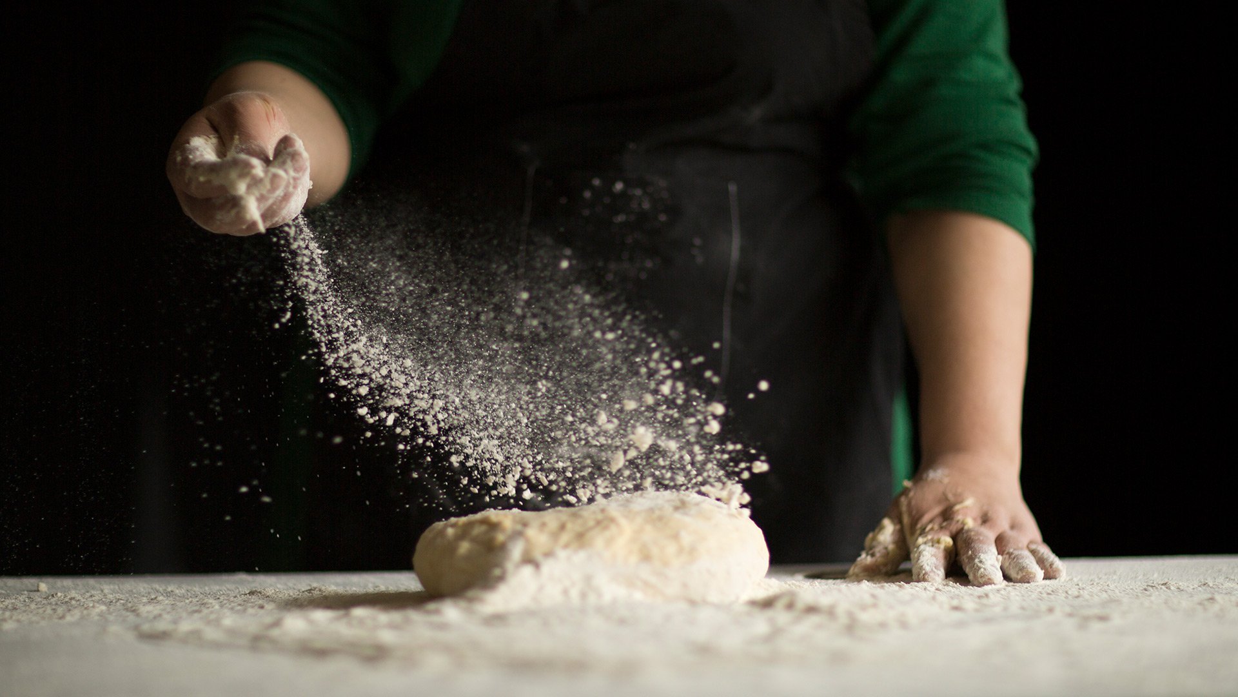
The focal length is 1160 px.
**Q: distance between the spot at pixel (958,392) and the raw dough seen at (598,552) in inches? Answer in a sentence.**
A straight line from the spot at pixel (958,392) to the raw dough seen at (598,552) would be 18.2 inches long.

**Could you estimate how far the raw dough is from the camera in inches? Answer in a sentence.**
From the look of it, the raw dough is 27.7 inches from the camera.

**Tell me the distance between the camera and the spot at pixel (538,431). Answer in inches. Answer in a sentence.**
In camera coordinates, the spot at pixel (538,431) has a depth of 35.7 inches.

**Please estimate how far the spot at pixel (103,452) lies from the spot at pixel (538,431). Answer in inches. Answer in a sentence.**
Going straight from the spot at pixel (103,452) to the spot at pixel (538,431) covers 14.1 inches.

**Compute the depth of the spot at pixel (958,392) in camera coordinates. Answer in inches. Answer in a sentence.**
The spot at pixel (958,392) is at a depth of 40.6 inches.

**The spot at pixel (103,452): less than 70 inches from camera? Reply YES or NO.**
YES

